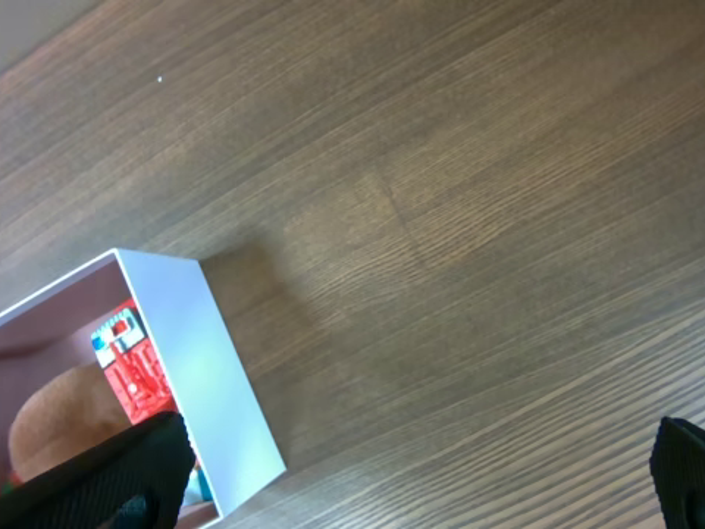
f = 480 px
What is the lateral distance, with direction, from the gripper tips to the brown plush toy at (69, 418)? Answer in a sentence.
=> The sideways correction needed to align the end effector with the brown plush toy at (69, 418) is 245 millimeters left.
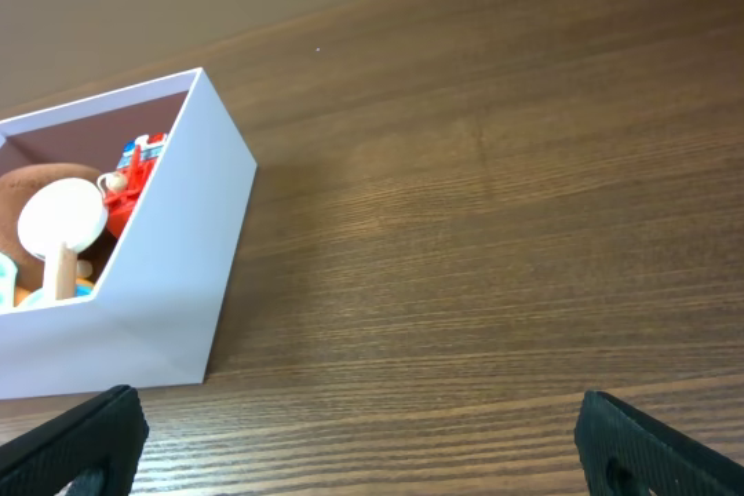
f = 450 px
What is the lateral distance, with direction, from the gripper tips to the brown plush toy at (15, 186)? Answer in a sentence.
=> The sideways correction needed to align the end effector with the brown plush toy at (15, 186) is 213 millimeters left.
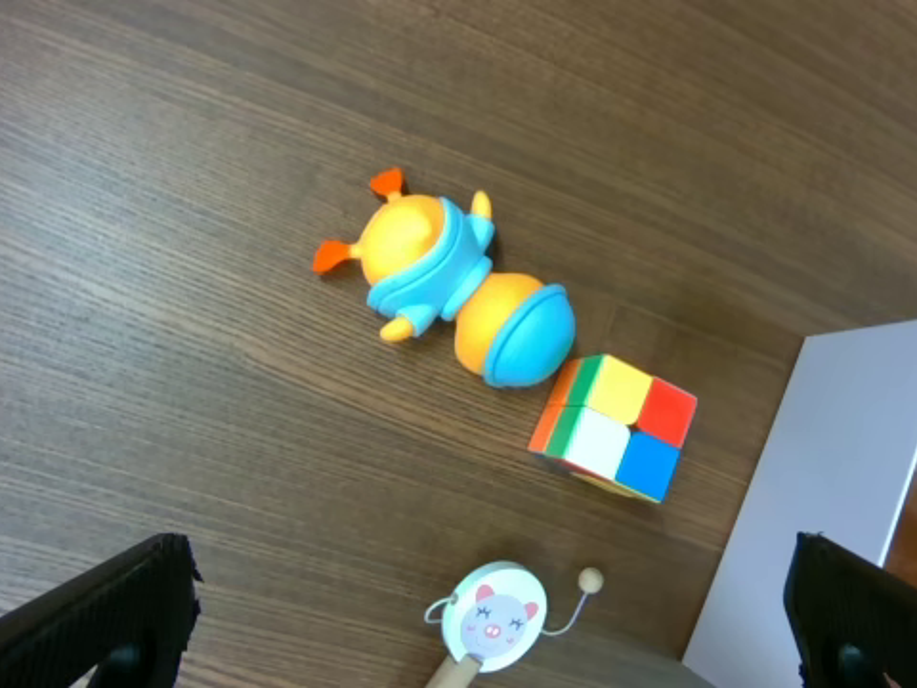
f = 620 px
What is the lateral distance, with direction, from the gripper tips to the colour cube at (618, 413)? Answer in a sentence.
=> The sideways correction needed to align the end effector with the colour cube at (618, 413) is 53 millimeters right.
